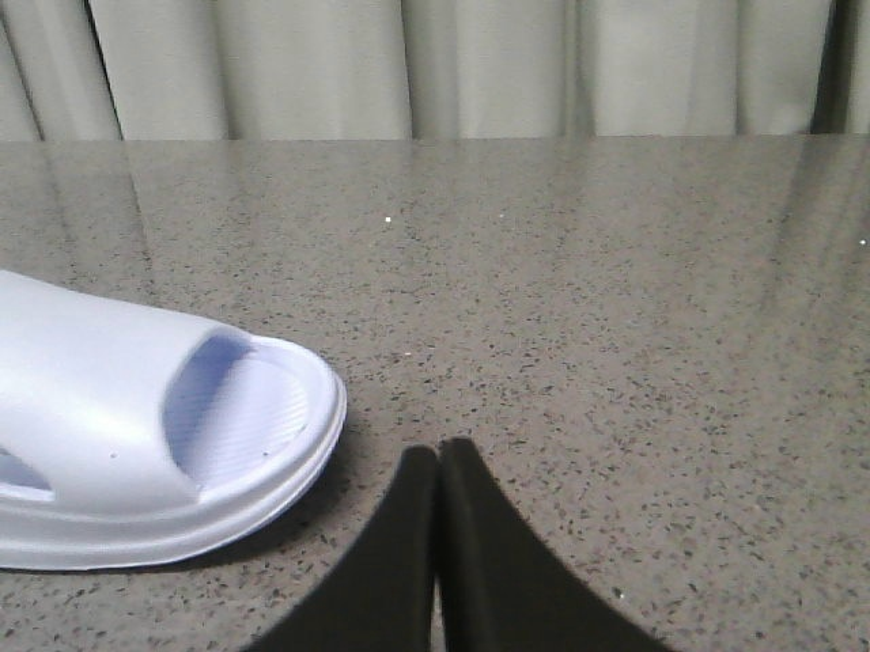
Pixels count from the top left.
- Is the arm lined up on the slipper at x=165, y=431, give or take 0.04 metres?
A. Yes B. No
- B
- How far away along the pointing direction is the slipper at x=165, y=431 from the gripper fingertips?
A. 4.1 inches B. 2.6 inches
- B
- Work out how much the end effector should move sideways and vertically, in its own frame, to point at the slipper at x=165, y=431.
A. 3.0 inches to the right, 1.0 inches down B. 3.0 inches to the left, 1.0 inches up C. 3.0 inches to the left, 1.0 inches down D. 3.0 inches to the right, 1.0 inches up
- C
